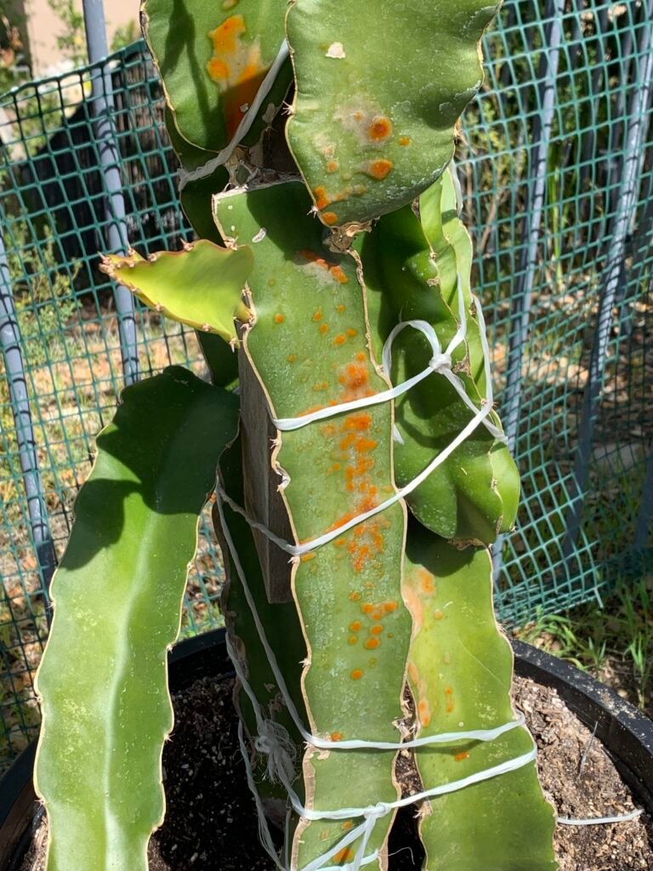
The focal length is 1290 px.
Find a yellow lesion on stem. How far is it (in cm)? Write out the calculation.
Position in the image: (235, 69)
Edges: (226, 7), (235, 132)
Size in the image = sqrt((235 - 226)**2 + (132 - 7)**2) = 125 px
Actual size ~ 6.6 cm
Distance = focal length * actual size / size in the image = 1290 * 6.6 / 125 = 68.1 cm
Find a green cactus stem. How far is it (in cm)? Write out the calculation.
Position in the image: (435, 401)
Edges: (396, 211), (474, 540)
Size in the image = sqrt((474 - 396)**2 + (540 - 211)**2) = 338 px
Actual size ~ 20.9 cm
Distance = focal length * actual size / size in the image = 1290 * 20.9 / 338 = 79.8 cm
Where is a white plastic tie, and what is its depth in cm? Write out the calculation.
Position in the image: (241, 128)
Edges: (179, 190), (287, 44)
Size in the image = sqrt((287 - 179)**2 + (190 - 44)**2) = 182 px
Actual size ~ 9.7 cm
Distance = focal length * actual size / size in the image = 1290 * 9.7 / 182 = 68.8 cm
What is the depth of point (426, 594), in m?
0.854
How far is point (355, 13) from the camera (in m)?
0.640
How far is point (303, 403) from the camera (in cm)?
71.8
